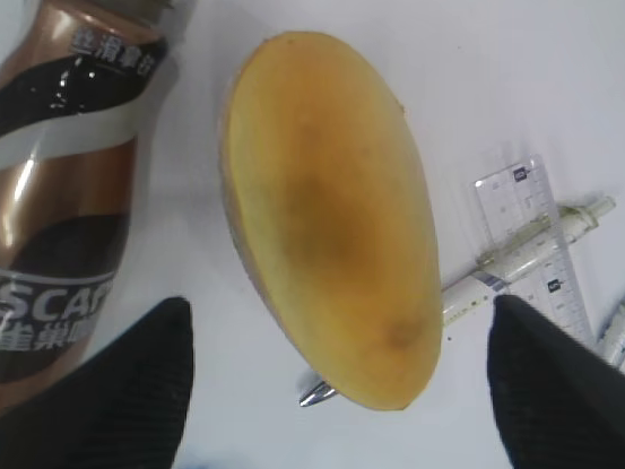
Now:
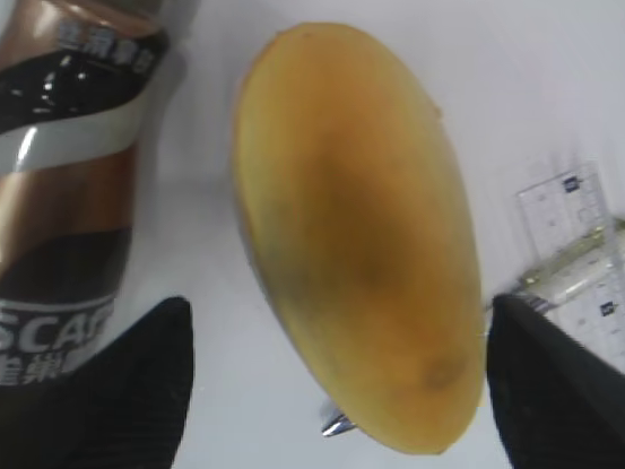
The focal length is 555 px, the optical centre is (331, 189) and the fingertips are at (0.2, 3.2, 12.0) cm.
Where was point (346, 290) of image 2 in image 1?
[321, 262]
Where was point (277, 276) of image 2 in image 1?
[261, 252]
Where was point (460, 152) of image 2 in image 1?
[422, 145]
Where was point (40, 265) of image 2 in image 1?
[51, 242]
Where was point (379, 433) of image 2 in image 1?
[348, 390]
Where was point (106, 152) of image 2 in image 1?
[110, 144]
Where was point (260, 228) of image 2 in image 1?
[247, 210]
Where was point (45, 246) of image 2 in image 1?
[56, 227]
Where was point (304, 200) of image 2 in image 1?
[285, 184]
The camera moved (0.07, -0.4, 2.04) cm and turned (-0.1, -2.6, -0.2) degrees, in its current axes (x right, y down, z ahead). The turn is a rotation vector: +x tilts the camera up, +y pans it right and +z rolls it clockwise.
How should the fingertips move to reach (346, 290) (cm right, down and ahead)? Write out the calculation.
In image 1: (321, 262)
Lens distortion: small
Without the rotation = (321, 262) rotated by (0.1, 2.6, 0.2) degrees = (346, 261)
Shift in y = 261 - 290 = -29 px
Pixels from centre = 261 - 189 = 72 px
Depth = (focal length * move down - pixels from centre * move ahead) / shift = (555 * (-0.4) - 72 * 2.04) / (-29) = (-222 - 146.88) / (-29) = -368.88 / (-29) = 12.7 cm
Right of the camera = (x - centre x) * depth / focal length = (346 - 331) * 12.7 / 555 = 0.3 cm
Down from the camera = (y - centre y) * depth / focal length = (290 - 189) * 12.7 / 555 = 2.3 cm
From the fingertips = (right, down, depth) - fingertips = (0.3, 2.3, 12.7) - (0.2, 3.2, 12.0) = (0.1, -0.9, 0.7) cm
If I closed now, would that point be between the fingertips? maybe
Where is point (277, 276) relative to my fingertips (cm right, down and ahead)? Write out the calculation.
In image 1: (261, 252)
Lens distortion: small
Without the rotation = (261, 252) rotated by (0.1, 2.6, 0.2) degrees = (286, 251)
Shift in y = 251 - 276 = -25 px
Pixels from centre = 251 - 189 = 62 px
Depth = (focal length * move down - pixels from centre * move ahead) / shift = (555 * (-0.4) - 62 * 2.04) / (-25) = (-222 - 126.48) / (-25) = -348.48 / (-25) = 13.9 cm
Right of the camera = (x - centre x) * depth / focal length = (277 - 331) * 13.9 / 555 = -1.4 cm
Down from the camera = (y - centre y) * depth / focal length = (276 - 189) * 13.9 / 555 = 2.2 cm
From the fingertips = (right, down, depth) - fingertips = (-1.4, 2.2, 13.9) - (0.2, 3.2, 12.0) = (-1.6, -1.0, 1.9) cm
If I closed now, would that point be between the fingertips? no
